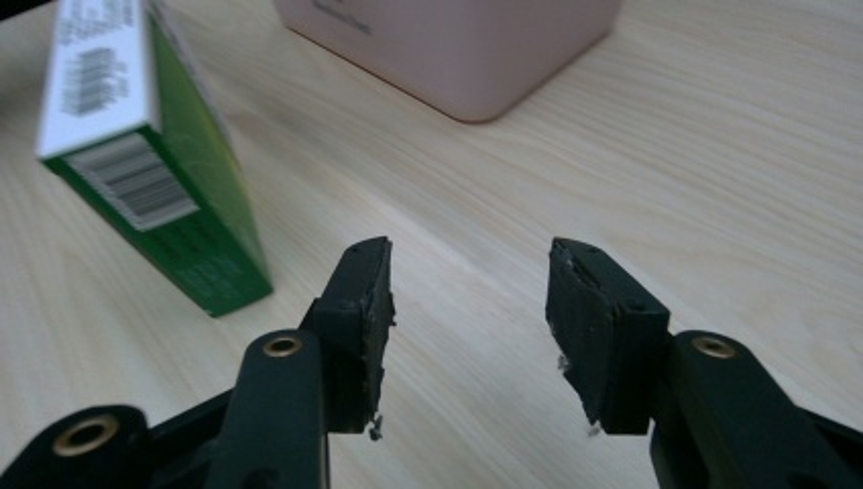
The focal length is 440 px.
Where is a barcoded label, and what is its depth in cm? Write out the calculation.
Location: (121, 168)
Edge pixels: (100, 145), (173, 218)
Apparent size = √((173 − 100)² + (218 − 145)²) = 103 px
Real size ≈ 3.0 cm
Distance from the camera = focal length × real size ÷ apparent size = 440 × 3.0 ÷ 103 = 12.8 cm
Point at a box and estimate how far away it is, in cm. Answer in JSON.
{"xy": [133, 137], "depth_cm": 11.8}
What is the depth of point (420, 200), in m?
0.21
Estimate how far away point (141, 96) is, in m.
0.12
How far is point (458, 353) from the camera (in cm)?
16.8
